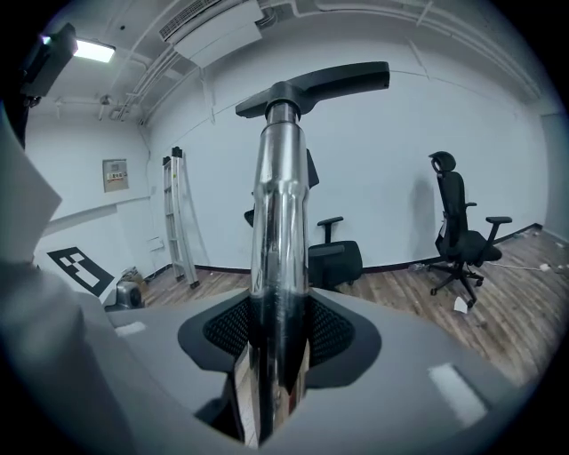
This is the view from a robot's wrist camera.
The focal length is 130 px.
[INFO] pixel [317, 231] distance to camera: 52.8 in
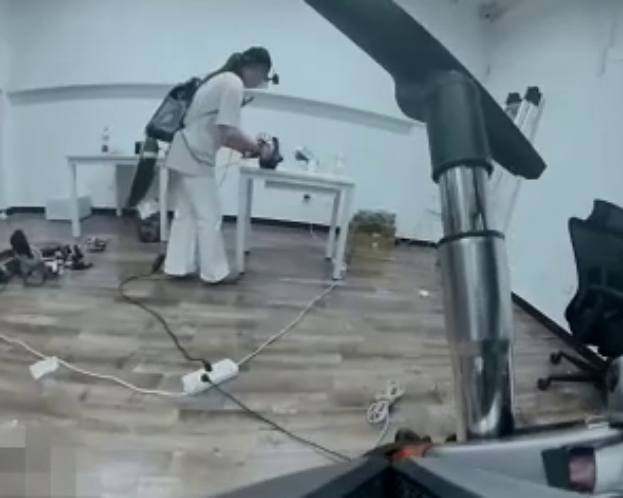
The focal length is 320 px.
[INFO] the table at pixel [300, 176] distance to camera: 87.5 in
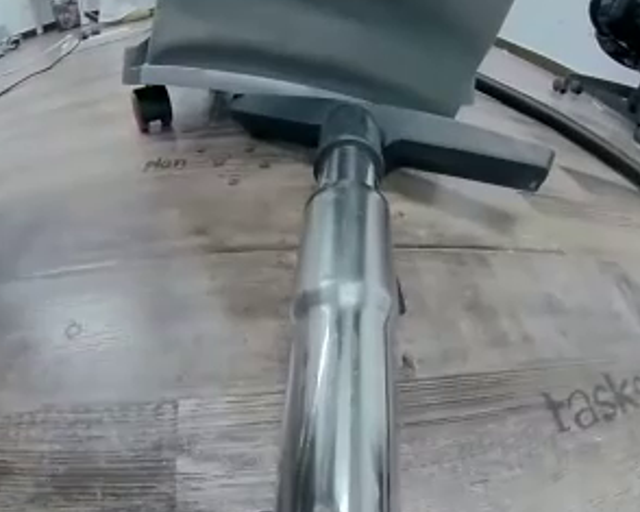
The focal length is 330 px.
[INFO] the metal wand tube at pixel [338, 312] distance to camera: 4.1 in
